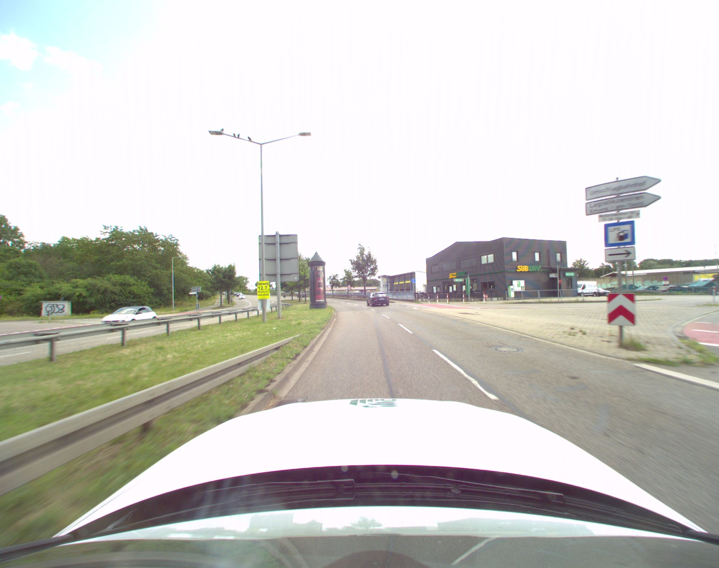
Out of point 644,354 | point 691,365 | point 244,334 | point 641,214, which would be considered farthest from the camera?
point 244,334

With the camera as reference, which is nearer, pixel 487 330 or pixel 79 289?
pixel 487 330

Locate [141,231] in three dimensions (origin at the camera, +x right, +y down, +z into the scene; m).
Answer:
(-42.42, -10.06, 58.34)

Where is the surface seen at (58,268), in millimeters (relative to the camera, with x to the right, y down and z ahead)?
(-52774, -2577, 52927)

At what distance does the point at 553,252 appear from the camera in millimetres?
35681

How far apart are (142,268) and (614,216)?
198 feet

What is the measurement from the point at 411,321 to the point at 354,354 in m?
7.80

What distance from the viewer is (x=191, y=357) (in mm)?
7170

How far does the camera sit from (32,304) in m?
38.6

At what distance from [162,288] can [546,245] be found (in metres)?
59.6

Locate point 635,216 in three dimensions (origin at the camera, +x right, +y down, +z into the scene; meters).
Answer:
(6.46, -1.56, 6.57)

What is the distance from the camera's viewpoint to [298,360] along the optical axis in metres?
6.24

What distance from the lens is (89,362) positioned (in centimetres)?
745

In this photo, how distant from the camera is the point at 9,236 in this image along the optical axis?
233 feet

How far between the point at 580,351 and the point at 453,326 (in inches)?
209

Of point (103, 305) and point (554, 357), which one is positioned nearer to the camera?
point (554, 357)

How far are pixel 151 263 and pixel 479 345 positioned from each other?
5742 cm

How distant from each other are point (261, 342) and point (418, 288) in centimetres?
5598

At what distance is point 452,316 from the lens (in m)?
15.4

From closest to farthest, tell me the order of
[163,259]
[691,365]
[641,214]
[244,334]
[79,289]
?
[691,365] → [641,214] → [244,334] → [79,289] → [163,259]

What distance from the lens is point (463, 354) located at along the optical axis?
6.70 meters

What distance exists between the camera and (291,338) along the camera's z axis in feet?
30.3

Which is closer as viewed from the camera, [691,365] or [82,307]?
[691,365]
